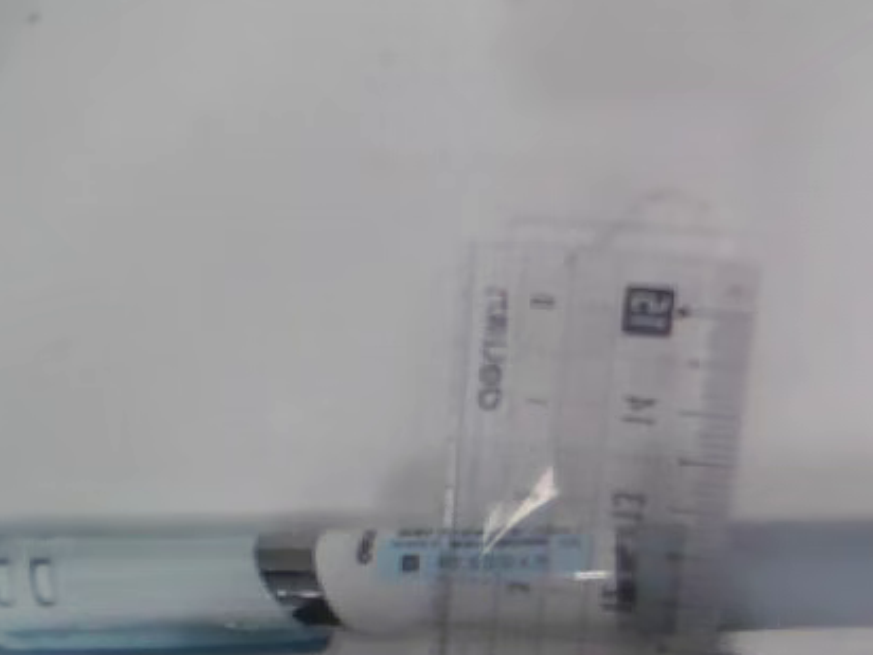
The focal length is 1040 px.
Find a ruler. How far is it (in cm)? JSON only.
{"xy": [607, 346], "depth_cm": 11.6}
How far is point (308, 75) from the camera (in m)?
0.116
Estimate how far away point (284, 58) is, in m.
0.116
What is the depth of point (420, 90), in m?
0.115
